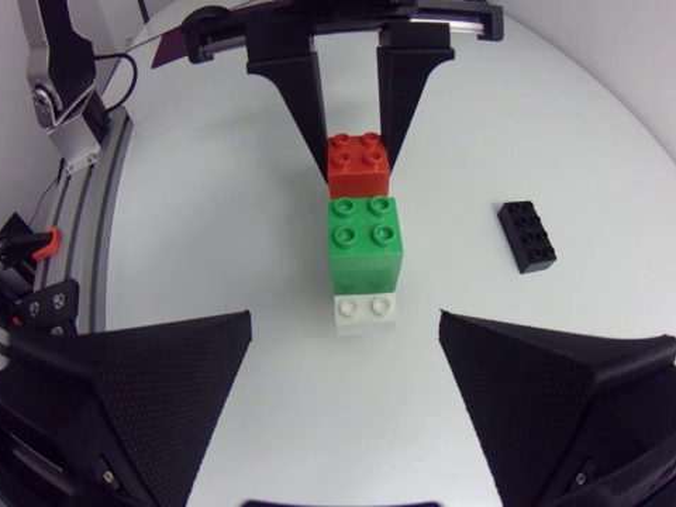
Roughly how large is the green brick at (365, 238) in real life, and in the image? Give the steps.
Physical size: about 4.6 cm
Opposite edges: (365, 199), (365, 293)
Apparent size = 293 - 199 = 94 px
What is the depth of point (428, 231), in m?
0.268
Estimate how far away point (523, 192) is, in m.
0.293
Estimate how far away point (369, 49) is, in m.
0.458
